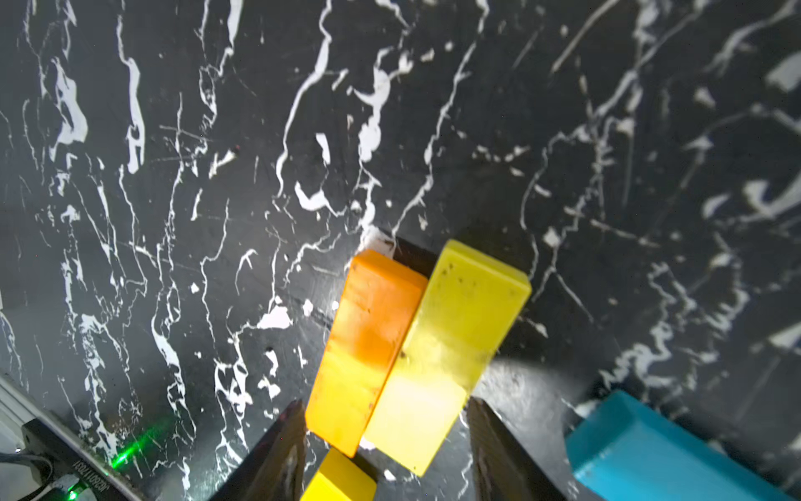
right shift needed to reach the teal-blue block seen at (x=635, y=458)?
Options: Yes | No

Yes

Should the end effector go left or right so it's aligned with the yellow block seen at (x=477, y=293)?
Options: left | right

right

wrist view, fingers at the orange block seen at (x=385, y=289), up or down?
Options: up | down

up

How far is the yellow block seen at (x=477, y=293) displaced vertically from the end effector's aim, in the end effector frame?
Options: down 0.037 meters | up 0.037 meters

up 0.037 meters

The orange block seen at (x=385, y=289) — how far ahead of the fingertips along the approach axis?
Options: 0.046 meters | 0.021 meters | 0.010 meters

0.021 meters

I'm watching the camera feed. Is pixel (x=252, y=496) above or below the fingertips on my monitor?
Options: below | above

below

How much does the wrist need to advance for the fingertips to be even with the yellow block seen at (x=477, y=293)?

0.012 meters

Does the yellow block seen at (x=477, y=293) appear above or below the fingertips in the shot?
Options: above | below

above

